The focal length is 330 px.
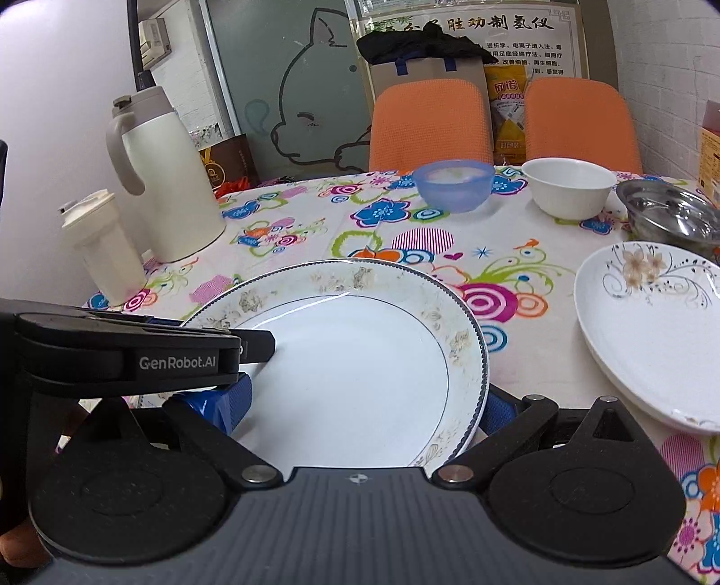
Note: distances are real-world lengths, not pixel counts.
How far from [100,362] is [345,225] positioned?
1.150ft

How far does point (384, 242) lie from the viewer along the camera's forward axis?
34.6 centimetres

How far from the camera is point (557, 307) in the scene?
215mm

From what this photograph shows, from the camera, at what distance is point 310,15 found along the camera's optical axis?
3.670ft

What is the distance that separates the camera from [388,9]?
39.42 inches

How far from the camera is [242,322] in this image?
7.57 inches

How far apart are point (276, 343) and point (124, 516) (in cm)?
14.6

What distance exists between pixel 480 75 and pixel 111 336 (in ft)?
4.15

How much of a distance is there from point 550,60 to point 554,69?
39 mm

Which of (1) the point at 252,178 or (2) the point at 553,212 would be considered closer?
(2) the point at 553,212

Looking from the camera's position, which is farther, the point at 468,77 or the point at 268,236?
the point at 468,77

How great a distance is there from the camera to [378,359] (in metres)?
0.16

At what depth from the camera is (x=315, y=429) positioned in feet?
0.45

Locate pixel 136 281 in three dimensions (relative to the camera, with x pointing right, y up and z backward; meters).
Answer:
(-0.301, 0.018, -0.379)

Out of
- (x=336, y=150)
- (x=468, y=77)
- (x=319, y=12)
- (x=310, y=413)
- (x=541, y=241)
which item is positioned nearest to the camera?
(x=310, y=413)

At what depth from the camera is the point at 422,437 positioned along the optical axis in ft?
0.40

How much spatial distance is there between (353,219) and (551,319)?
270 mm

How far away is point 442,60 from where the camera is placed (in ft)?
3.13

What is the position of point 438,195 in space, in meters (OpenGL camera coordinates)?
(0.085, 0.108, -0.350)

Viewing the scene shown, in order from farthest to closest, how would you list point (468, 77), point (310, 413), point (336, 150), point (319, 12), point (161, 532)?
1. point (336, 150)
2. point (319, 12)
3. point (468, 77)
4. point (310, 413)
5. point (161, 532)

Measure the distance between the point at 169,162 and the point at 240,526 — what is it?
18.22 inches

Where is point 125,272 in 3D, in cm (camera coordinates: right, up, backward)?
(-30.6, 2.9, -36.1)

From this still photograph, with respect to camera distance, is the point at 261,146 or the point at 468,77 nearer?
the point at 468,77
